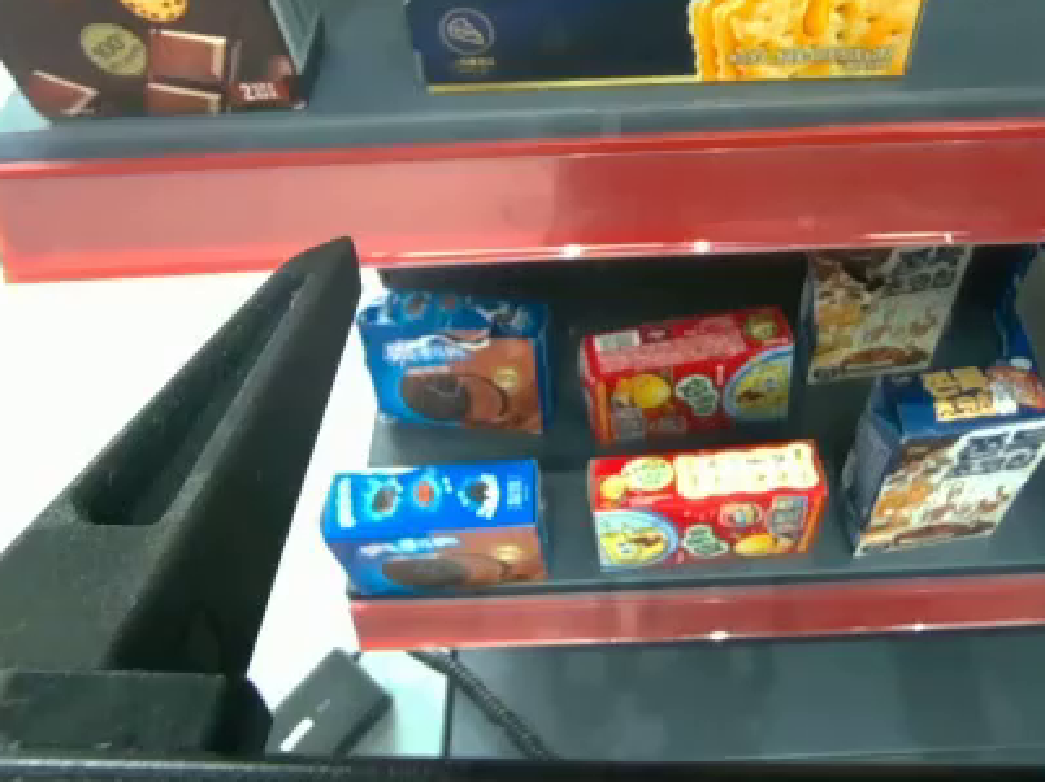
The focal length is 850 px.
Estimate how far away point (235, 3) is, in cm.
24.4
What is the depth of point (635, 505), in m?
0.51
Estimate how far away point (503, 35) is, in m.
0.26
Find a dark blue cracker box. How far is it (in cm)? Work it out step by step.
Position in the image: (427, 526)
Edges: (326, 538), (541, 519)
Apparent size = √((541 - 326)² + (538 - 519)²) = 216 px
Real size ≈ 13.0 cm
Depth = focal length · real size / apparent size = 850 · 13.0 / 216 = 51.2 cm
